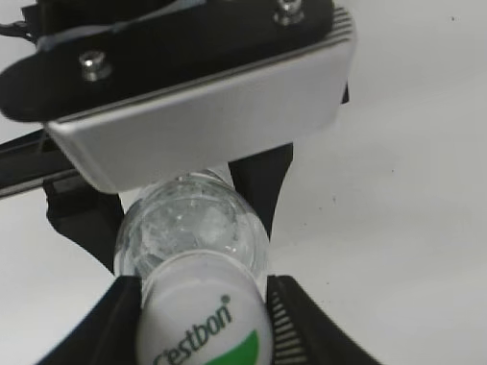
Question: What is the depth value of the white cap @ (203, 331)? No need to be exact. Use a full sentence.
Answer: The z-distance from the camera to the white cap @ (203, 331) is 96 mm.

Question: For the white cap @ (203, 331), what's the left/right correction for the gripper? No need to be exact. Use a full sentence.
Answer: The lateral move that lines the hand up with the white cap @ (203, 331) is 1 mm to the left.

